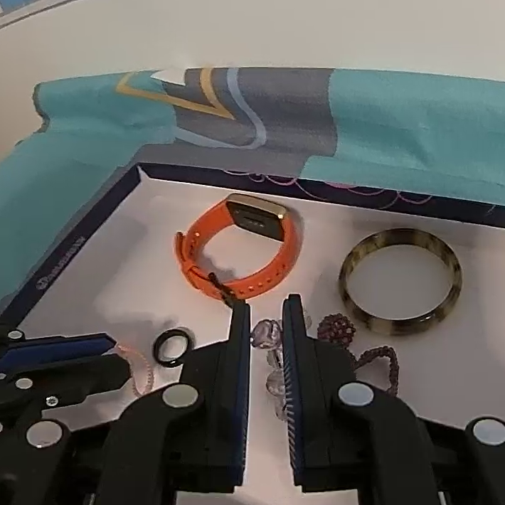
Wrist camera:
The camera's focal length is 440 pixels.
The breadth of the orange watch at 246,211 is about 0.07 m.
